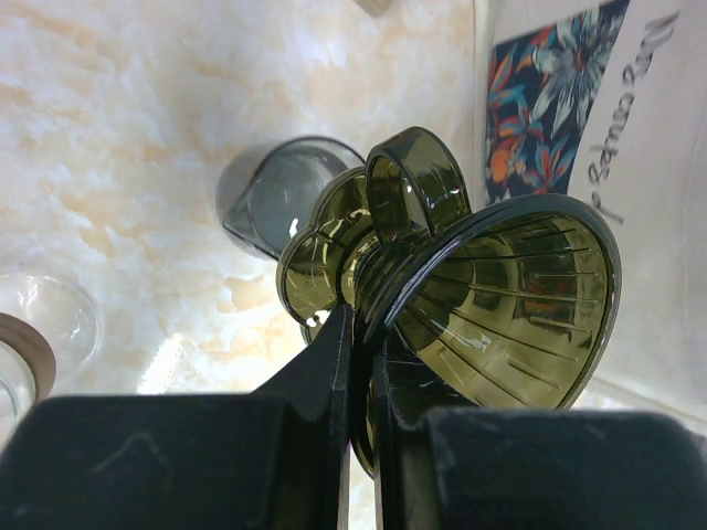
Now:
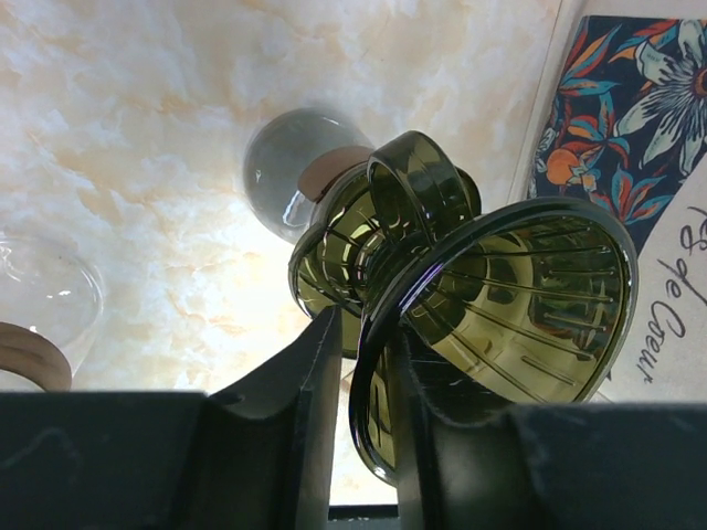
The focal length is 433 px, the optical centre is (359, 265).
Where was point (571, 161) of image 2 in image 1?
[505, 157]
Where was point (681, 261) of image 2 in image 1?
[594, 194]
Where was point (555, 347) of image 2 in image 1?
moved
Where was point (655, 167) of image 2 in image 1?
[562, 131]
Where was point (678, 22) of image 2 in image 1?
[555, 25]
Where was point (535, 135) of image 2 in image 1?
[481, 152]
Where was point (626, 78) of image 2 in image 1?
[531, 78]
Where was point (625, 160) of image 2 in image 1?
[541, 137]
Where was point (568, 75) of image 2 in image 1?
[491, 93]
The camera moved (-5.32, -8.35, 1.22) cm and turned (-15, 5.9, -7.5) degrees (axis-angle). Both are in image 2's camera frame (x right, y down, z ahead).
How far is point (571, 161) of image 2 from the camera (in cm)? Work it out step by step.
In image 1: (505, 157)
Lens distortion: small
Corrected for the turn = (505, 157) rotated by (15, -5.9, 7.5) degrees = (490, 51)
Disparity in y = 51 - 161 = -110 px
Pixels from centre = 51 - 265 = -214 px
Depth = (focal length × move down - pixels from centre × move ahead) / disparity = (433 × (-8.35) - (-214) × 1.22) / (-110) = (-3615.55 - (-261.08)) / (-110) = -3354.47 / (-110) = 30.5 cm
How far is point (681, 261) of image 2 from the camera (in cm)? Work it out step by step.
In image 1: (594, 194)
Lens distortion: small
Corrected for the turn = (594, 194) rotated by (15, -5.9, 7.5) degrees = (568, 107)
Disparity in y = 107 - 261 = -154 px
Pixels from centre = 107 - 265 = -158 px
Depth = (focal length × move down - pixels from centre × move ahead) / disparity = (433 × (-8.35) - (-158) × 1.22) / (-154) = (-3615.55 - (-192.76)) / (-154) = -3422.79 / (-154) = 22.2 cm
